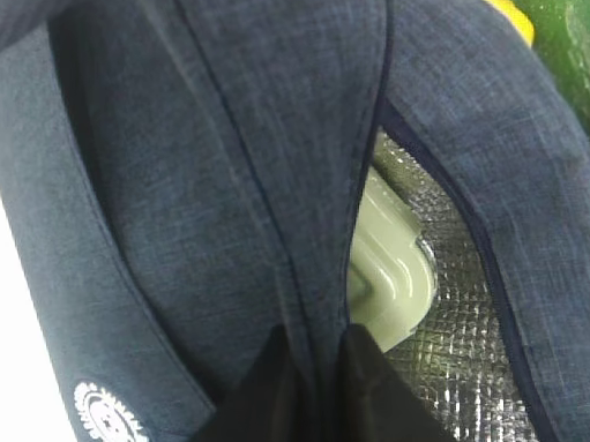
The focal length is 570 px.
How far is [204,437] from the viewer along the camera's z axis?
78mm

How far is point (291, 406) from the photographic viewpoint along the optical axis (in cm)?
8.9

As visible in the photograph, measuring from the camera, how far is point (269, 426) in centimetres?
8.0

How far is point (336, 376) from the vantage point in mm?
100

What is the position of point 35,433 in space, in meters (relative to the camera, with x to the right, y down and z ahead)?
(-0.143, 0.117, 0.322)

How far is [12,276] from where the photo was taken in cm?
31.0

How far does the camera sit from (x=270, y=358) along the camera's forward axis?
100 mm

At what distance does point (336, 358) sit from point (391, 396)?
0.02 meters

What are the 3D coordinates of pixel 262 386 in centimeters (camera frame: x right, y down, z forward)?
(-0.5, 2.6, 9.1)

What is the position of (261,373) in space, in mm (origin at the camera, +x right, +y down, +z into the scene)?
(-6, 25, 95)

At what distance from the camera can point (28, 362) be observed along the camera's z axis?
31.6 centimetres

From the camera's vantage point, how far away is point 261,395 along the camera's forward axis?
88 millimetres

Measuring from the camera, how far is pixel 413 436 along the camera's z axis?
0.08 meters
